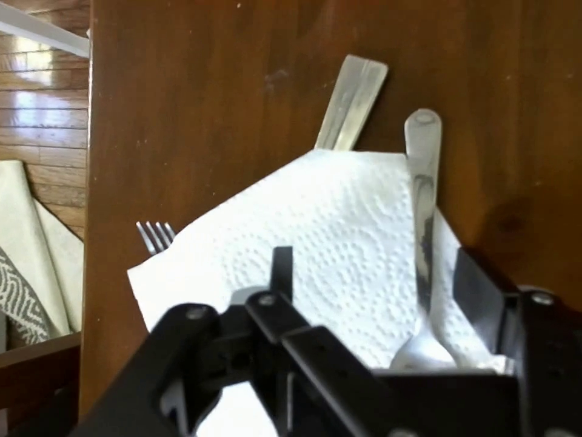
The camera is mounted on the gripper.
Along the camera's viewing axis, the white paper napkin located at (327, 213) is 7 in out.
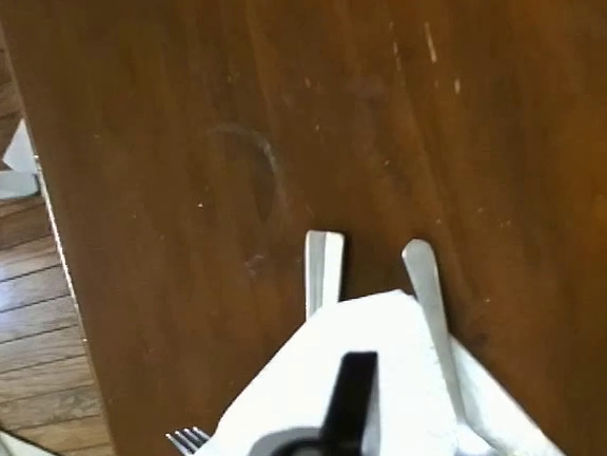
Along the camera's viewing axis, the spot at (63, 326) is 59 in out.
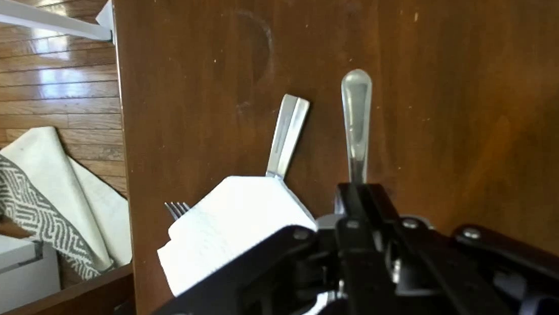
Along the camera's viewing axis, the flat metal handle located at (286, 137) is 10 in out.
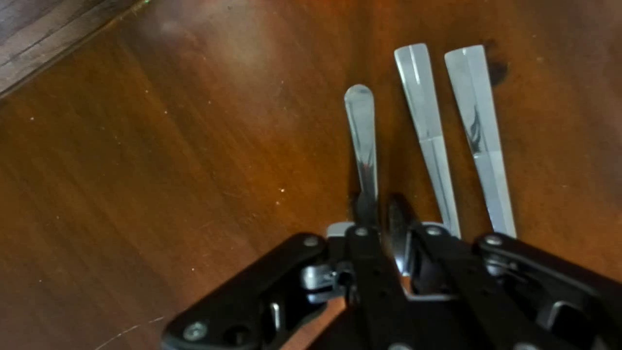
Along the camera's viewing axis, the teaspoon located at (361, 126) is 7 in out.
